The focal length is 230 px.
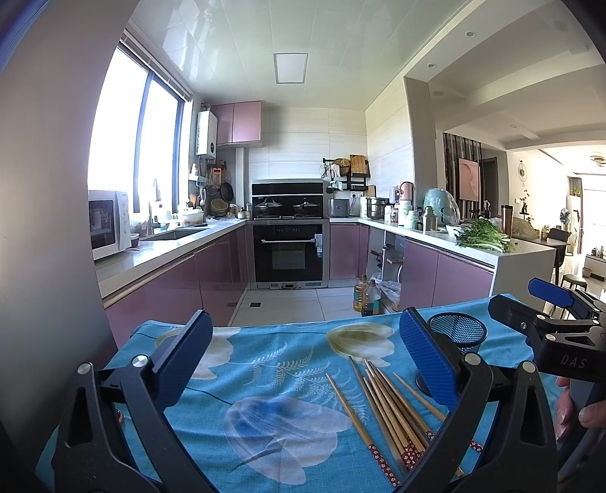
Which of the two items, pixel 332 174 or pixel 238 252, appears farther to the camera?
pixel 332 174

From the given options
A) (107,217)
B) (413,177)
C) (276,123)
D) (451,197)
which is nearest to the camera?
(107,217)

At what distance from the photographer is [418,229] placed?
146.4 cm

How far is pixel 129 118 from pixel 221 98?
1.418m

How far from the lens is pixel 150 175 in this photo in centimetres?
165.4

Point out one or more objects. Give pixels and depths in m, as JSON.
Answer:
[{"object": "turquoise woven cloth", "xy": [265, 364], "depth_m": 0.326}]

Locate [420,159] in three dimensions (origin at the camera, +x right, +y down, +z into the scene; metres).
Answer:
(1.011, -0.749, 1.776)

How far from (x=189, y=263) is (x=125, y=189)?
921 mm

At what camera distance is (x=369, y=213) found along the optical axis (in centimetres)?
235.2

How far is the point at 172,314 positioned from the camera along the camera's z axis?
2.606 ft

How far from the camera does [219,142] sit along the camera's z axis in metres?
2.538

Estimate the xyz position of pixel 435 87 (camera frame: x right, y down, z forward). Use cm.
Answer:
(144.6, -175.5, 185.2)

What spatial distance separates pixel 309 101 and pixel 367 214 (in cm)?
164.4

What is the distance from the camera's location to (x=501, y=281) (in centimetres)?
65.2

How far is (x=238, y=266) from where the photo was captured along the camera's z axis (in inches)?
86.04

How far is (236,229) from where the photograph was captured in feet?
7.271

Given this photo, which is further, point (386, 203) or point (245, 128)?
point (245, 128)

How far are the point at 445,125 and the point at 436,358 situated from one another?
3.940 meters
